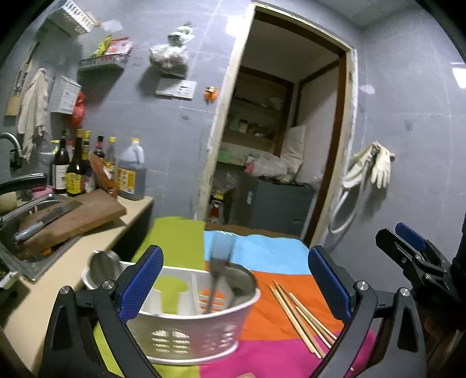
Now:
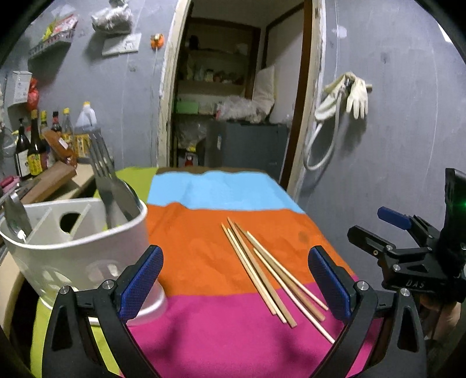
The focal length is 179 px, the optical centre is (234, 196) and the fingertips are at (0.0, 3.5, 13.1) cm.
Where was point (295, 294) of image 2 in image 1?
[327, 339]
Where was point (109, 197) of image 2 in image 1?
[220, 275]
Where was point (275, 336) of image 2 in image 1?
[313, 367]
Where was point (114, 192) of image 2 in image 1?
[227, 271]
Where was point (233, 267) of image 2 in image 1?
[281, 319]
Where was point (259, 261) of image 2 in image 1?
[300, 315]
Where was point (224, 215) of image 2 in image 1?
[270, 277]
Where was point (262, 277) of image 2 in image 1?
[303, 327]
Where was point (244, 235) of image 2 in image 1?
[288, 295]
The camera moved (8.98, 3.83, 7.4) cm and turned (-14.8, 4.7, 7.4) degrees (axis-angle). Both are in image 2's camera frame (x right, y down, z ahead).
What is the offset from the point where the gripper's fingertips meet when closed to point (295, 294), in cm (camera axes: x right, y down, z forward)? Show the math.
Same point in image 1: (327, 339)
Lens distortion: too large to triangulate
Depth by eye: about 20.3 cm
Right of the camera: about 8.2 cm
Down from the camera: about 13.1 cm
Offset = (right, down, depth) - fingertips = (8.2, 13.1, 20.3) - (0.0, 3.5, 13.1) = (8.2, 9.6, 7.2) cm
Between the fingers? no
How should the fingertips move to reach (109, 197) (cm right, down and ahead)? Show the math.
Same point in image 1: (220, 275)
Lens distortion: too large to triangulate
Depth by eye: about 13.6 cm
Right of the camera: about -11.5 cm
Down from the camera: about 0.1 cm
Offset = (right, down, depth) - fingertips = (-11.5, 0.1, 13.6) - (0.0, 3.5, 13.1) = (-11.5, -3.4, 0.5) cm
Between the fingers? no
